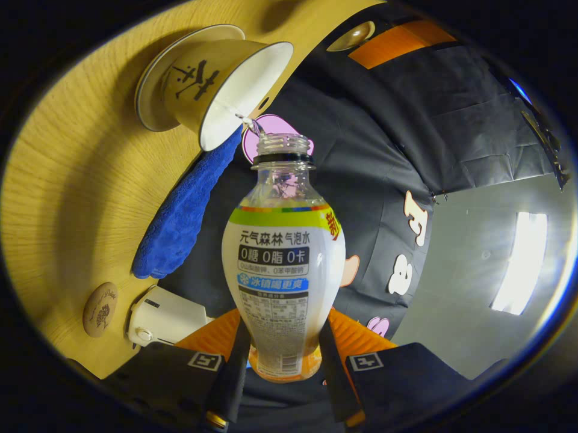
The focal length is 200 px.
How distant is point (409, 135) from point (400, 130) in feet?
0.235

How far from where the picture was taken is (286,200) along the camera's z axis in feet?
0.271

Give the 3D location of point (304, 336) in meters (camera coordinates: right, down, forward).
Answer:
(0.009, 0.073, 0.085)

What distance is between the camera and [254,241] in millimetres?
72

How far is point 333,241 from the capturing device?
0.080 meters

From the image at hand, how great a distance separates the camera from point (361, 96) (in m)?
0.683

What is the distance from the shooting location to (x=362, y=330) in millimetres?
91

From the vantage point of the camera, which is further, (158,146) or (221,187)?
(221,187)

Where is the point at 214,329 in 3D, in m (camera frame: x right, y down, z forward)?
(-0.046, 0.078, 0.092)

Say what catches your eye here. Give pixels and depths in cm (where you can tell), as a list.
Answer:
- bottle (283, 258): 7.0 cm
- teacup (227, 84)

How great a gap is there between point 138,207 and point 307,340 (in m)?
0.212

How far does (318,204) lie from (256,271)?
4.2 centimetres

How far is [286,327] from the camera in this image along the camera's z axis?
0.259 feet

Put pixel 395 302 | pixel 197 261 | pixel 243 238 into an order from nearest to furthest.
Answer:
pixel 243 238, pixel 197 261, pixel 395 302

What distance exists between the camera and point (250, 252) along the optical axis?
7.2 cm

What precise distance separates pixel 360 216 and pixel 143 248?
0.809 m

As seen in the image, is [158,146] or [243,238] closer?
[243,238]

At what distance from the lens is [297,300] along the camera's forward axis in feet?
0.239
